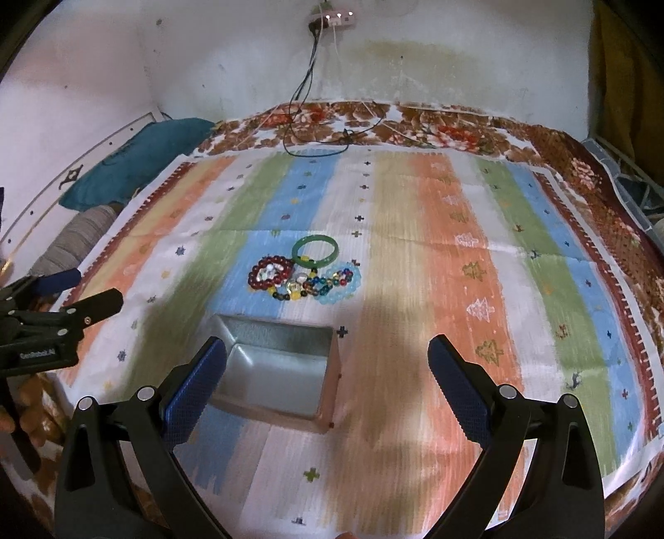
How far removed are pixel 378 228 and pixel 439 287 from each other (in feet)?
0.498

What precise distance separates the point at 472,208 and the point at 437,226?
4.59 inches

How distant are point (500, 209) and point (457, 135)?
0.390 m

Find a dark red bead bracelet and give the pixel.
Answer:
(269, 273)

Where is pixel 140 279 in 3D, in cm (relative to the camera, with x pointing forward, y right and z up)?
(39.6, -37.1, -1.7)

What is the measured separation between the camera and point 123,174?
0.604m

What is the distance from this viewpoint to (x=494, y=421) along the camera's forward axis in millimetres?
57

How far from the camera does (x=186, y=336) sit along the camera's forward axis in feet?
1.013

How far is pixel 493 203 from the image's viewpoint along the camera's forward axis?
466 millimetres

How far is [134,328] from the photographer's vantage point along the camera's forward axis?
317mm

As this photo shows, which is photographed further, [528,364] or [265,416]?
[528,364]

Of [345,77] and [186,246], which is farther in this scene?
[345,77]

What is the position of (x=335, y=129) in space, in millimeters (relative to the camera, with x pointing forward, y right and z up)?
(779, 15, 486)

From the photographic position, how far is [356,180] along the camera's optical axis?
21.48 inches

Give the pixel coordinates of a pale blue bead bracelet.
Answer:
(357, 279)

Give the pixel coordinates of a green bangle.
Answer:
(315, 251)

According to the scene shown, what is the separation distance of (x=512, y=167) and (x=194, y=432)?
927mm

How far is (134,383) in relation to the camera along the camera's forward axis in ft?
0.826

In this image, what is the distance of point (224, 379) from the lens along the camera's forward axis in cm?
26.6

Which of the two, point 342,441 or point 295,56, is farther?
point 295,56
